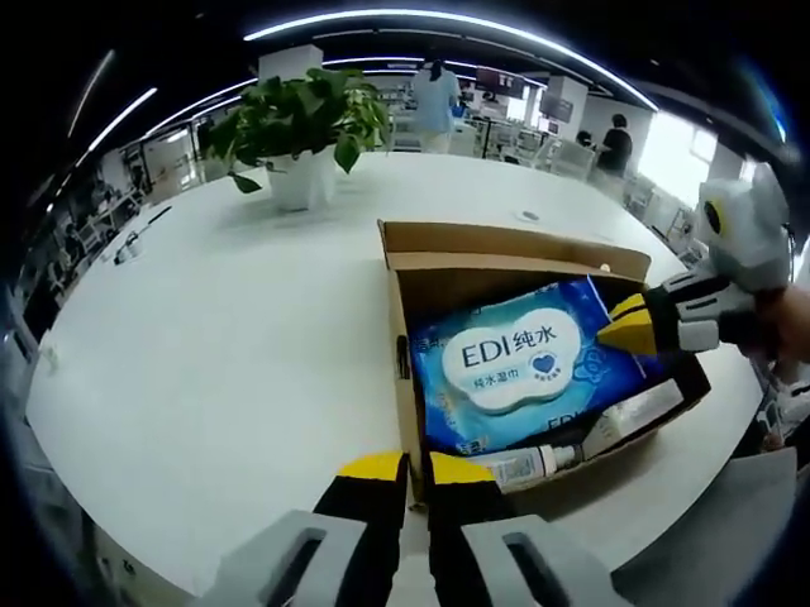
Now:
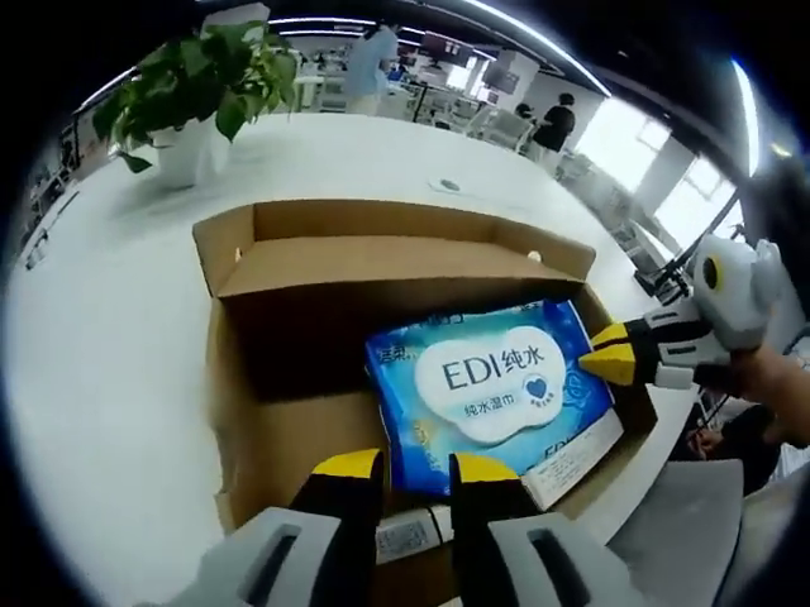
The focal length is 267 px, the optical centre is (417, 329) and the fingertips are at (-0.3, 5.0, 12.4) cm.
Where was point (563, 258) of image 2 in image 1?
[626, 265]
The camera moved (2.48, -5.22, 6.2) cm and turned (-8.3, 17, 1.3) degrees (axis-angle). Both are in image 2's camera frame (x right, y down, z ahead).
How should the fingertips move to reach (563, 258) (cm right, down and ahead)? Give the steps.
In image 1: (626, 265)
Lens distortion: too large to triangulate
Estimated depth ≈ 24.6 cm
Right of the camera ≈ 15.5 cm
Down from the camera ≈ -7.6 cm
Offset = (right, down, depth) − fingertips = (15.5, -7.6, 24.6) − (-0.3, 5.0, 12.4) = (15.8, -12.6, 12.2) cm
If I closed now, would that point be between the fingertips? no
